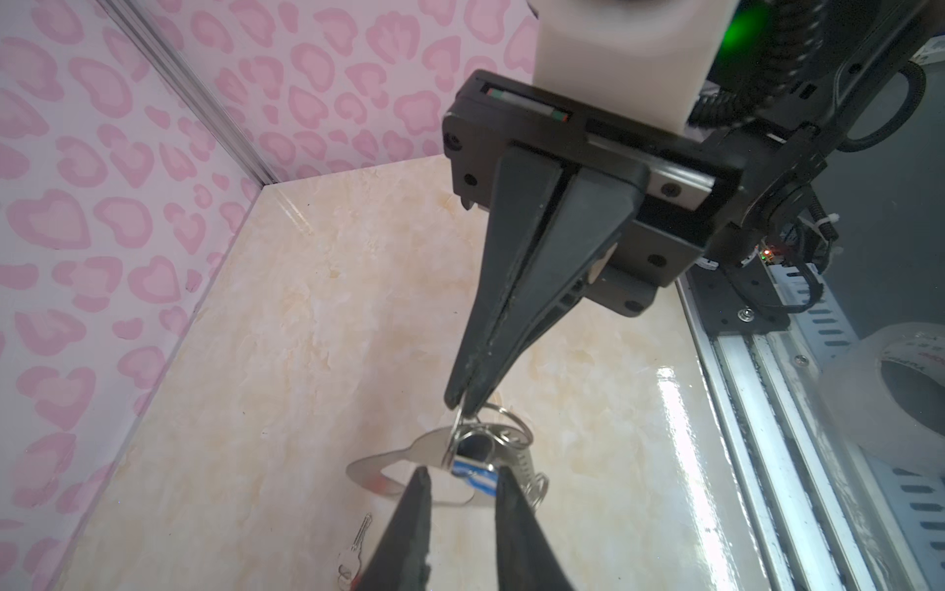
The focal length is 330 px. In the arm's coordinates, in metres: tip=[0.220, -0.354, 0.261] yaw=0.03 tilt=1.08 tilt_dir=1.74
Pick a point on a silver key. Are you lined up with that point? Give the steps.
Silver key: at (358, 544)
Going straight down, the gripper lands at: (456, 486)
Offset right in the image: about -0.164 m
Offset up in the image: about -0.016 m
Image right, in the arm's axes = (cos(yaw), sin(yaw)) = (cos(0.03), sin(0.03)) = (1.000, 0.030)
Image up, in the arm's axes = (-sin(yaw), cos(yaw)) = (-0.030, 1.000)
Move = offset right * image right + offset up * image up = -0.164 * (1.000, 0.030) + (-0.016) * (-0.030, 1.000) = (-0.164, -0.021) m
Target = tip + move = (0.220, -0.354) + (-0.164, -0.021) = (0.056, -0.375) m
Length of the move = sqrt((-0.164)^2 + (-0.021)^2) = 0.165 m
Lined up (within 0.02 m)? 0.165 >= 0.02, so no
